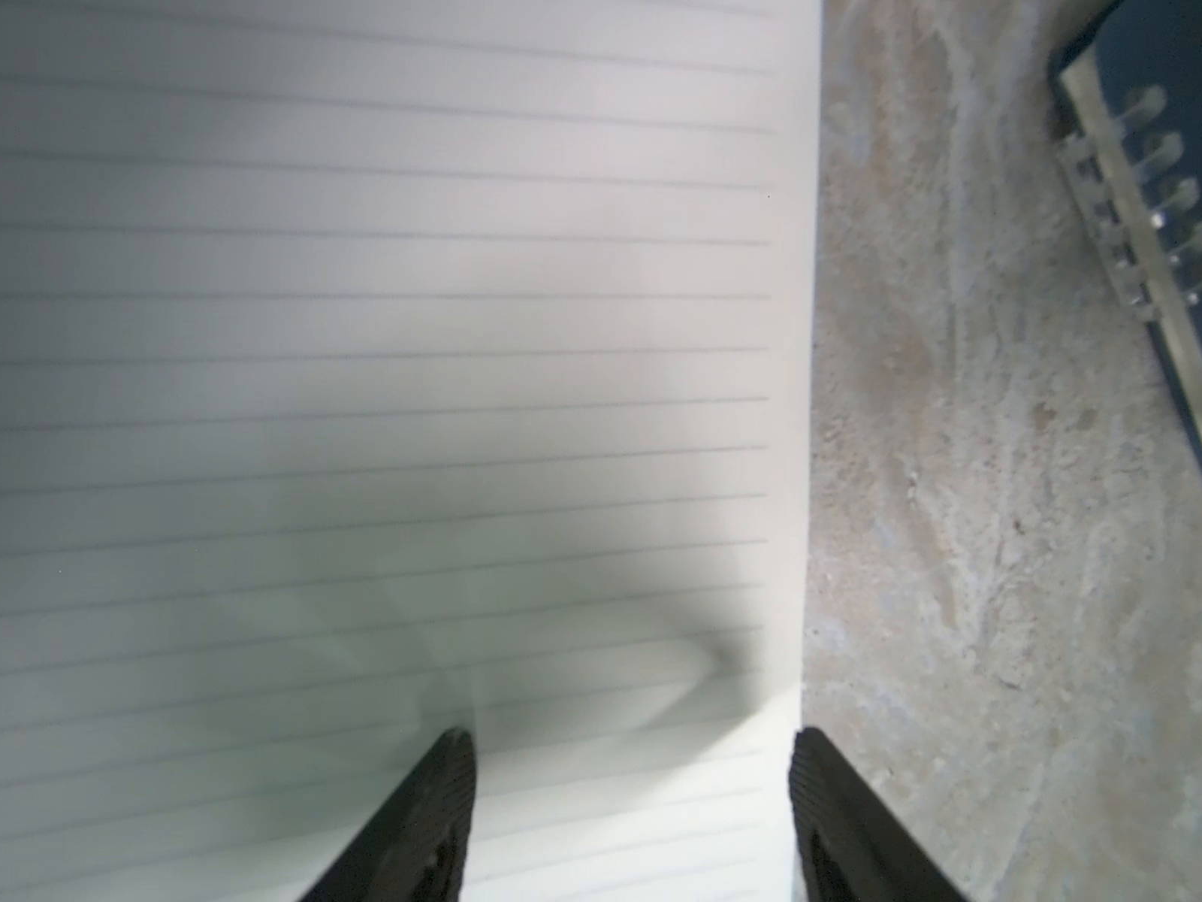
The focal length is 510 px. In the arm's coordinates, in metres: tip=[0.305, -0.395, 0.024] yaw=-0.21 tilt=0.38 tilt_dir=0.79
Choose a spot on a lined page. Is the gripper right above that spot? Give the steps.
Lined page: at (366, 276)
Going straight down, the gripper lands at: (618, 697)
Gap right in the image ≈ -0.043 m
Gap up in the image ≈ 0.080 m
Image right, in the arm's axes = (cos(yaw), sin(yaw)) = (cos(-0.21), sin(-0.21)) = (0.978, -0.208)
Image up, in the arm's axes = (-sin(yaw), cos(yaw)) = (0.208, 0.978)
Move = gap right × image right + gap up × image up = -0.043 × (0.978, -0.208) + 0.080 × (0.208, 0.978) = (-0.025, 0.087) m
New position = tip + move = (0.305, -0.395) + (-0.025, 0.087) = (0.280, -0.308) m
Length of the move = √((-0.025)² + 0.087²) = 0.091 m
Lined up (within 0.02 m)? 0.091 ≥ 0.02, so no
